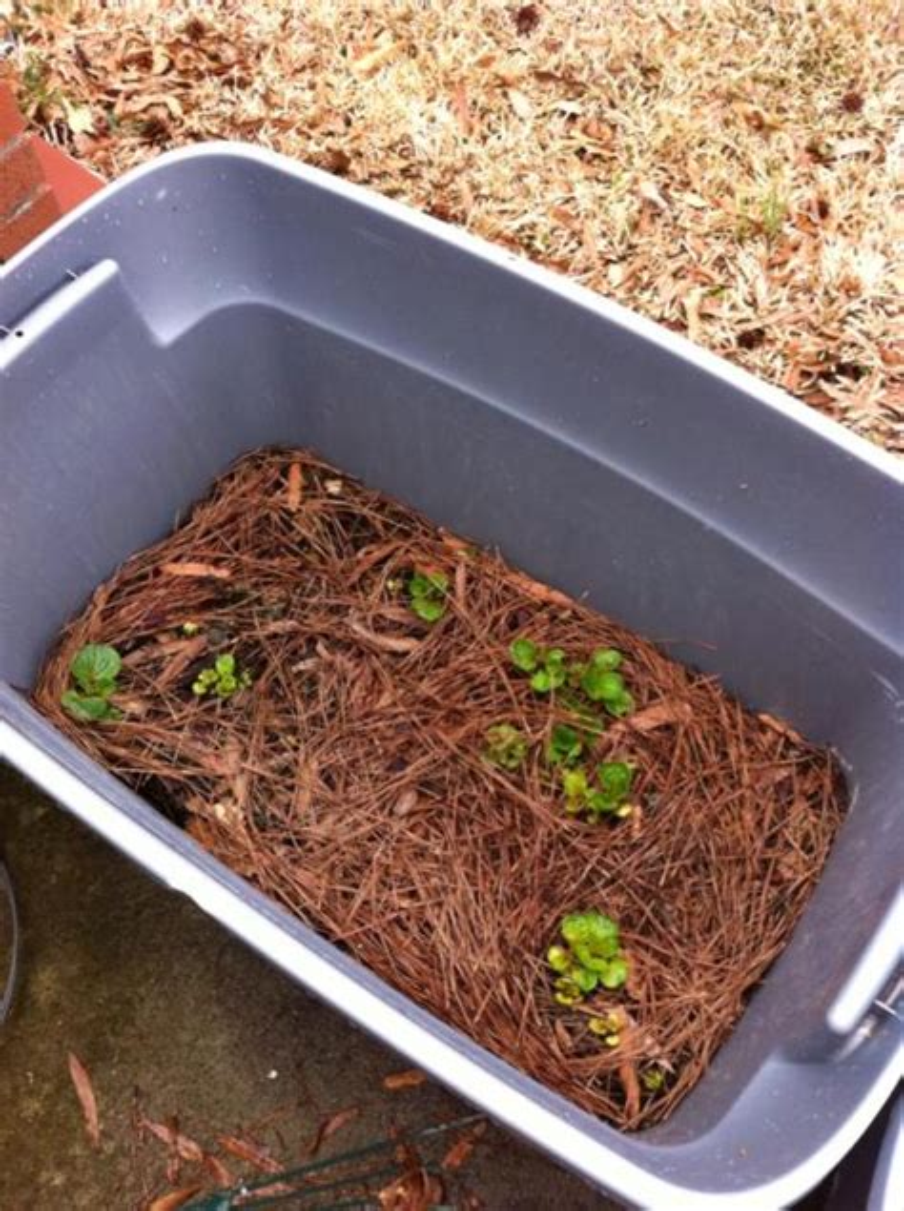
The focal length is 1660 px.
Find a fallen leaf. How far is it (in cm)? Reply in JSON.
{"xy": [86, 1099], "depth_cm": 132.2}
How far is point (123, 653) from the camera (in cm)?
138.1
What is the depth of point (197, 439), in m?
1.409
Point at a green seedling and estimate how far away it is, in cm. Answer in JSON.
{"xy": [586, 958], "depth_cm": 126.6}
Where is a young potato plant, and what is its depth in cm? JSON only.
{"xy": [575, 679], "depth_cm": 138.2}
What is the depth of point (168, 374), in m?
1.347
